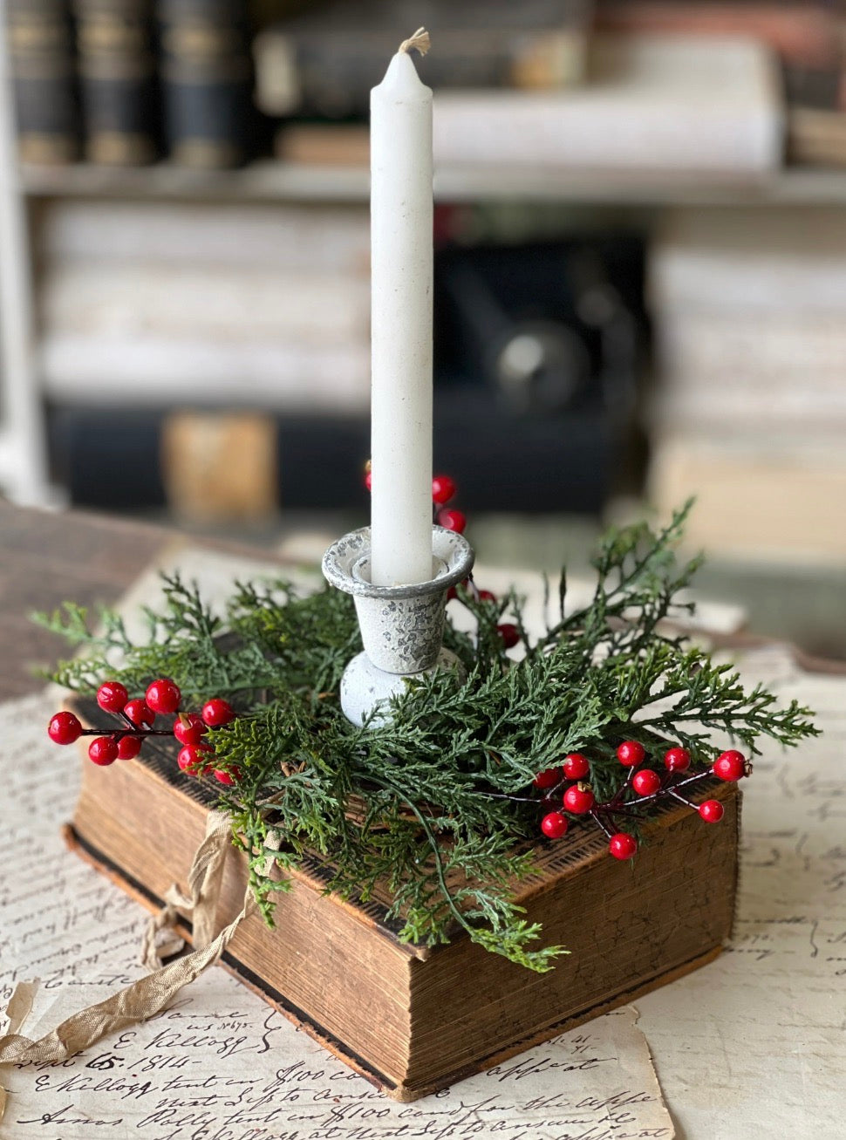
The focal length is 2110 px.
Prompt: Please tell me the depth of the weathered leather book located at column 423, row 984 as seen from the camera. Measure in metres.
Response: 0.707

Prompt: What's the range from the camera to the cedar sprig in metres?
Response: 0.755

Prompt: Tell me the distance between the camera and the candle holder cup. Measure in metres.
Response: 0.747

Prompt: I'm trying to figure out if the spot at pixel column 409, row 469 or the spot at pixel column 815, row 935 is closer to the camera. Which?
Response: spot at pixel column 409, row 469

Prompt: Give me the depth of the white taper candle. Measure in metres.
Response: 0.693

